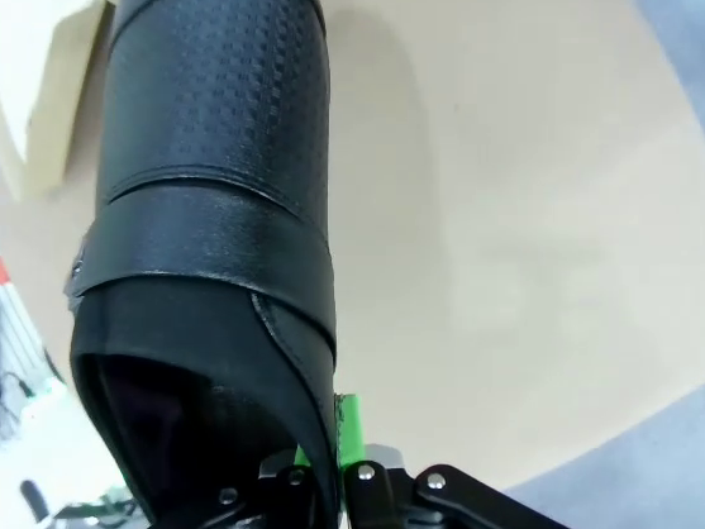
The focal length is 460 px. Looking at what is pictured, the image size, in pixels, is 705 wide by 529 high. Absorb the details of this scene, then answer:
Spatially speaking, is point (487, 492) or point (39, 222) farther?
point (39, 222)

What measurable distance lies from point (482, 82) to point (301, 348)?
245 millimetres

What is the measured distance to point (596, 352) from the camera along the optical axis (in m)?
0.296

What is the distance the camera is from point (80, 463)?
1.576 ft

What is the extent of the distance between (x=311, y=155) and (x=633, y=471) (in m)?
1.583

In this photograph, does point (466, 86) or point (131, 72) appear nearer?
point (131, 72)

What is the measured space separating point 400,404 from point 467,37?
262 millimetres

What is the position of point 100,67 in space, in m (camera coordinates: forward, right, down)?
(0.318, -0.206, -0.165)

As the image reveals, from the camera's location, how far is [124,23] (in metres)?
0.110

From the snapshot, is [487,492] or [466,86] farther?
[466,86]

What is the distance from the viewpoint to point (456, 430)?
327 millimetres

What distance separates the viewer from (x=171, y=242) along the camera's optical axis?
0.086 meters

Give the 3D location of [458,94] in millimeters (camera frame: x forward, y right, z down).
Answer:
(280, 69, -110)

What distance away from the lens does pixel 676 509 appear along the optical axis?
118.5 centimetres

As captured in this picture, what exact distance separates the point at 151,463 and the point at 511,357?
0.260m

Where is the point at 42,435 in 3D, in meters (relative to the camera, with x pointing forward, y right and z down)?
(0.457, -0.387, 0.213)

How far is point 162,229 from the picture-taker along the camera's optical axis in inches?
3.42

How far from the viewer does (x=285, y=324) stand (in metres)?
0.093

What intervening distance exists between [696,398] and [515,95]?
1390 millimetres

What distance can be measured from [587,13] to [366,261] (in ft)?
0.768

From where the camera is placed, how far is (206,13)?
10.2 centimetres

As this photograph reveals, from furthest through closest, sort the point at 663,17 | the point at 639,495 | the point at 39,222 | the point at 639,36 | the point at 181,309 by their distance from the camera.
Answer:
1. the point at 639,495
2. the point at 663,17
3. the point at 39,222
4. the point at 639,36
5. the point at 181,309

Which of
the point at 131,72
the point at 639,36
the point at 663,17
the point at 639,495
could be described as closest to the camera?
the point at 131,72
